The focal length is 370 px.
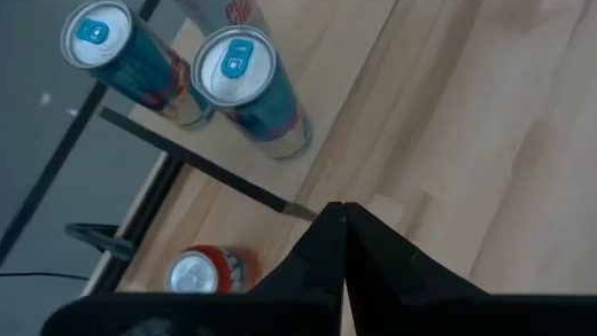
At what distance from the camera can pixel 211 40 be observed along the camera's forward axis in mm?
224

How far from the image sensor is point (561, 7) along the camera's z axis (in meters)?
0.453

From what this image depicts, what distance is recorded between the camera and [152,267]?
0.500 metres

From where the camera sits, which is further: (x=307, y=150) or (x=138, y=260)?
(x=138, y=260)

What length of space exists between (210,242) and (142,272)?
10.1 cm

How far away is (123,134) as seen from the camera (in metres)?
1.544

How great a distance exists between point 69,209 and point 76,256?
0.194 metres

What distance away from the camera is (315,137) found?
1.100 ft

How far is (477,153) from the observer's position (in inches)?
17.37

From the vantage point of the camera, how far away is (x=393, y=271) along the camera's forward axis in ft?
0.215

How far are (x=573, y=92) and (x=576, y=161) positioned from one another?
86 millimetres

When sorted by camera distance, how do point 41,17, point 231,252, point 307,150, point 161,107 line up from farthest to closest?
point 41,17
point 231,252
point 307,150
point 161,107

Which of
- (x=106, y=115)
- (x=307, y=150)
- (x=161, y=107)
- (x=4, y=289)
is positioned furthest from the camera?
(x=4, y=289)

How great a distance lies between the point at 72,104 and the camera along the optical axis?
1635 millimetres

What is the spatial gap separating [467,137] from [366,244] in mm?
422

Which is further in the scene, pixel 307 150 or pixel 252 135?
pixel 307 150

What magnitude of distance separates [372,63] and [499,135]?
7.28 inches

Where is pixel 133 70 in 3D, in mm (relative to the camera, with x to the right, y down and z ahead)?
(-112, -67, 254)

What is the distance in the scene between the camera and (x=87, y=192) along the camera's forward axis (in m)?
1.524

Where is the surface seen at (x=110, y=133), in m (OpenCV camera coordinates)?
(-0.777, -0.143, 1.559)

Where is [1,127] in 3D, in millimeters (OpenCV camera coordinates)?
(-1328, -181, 1693)

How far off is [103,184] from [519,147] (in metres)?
1.507

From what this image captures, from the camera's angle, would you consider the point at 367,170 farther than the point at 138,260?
No
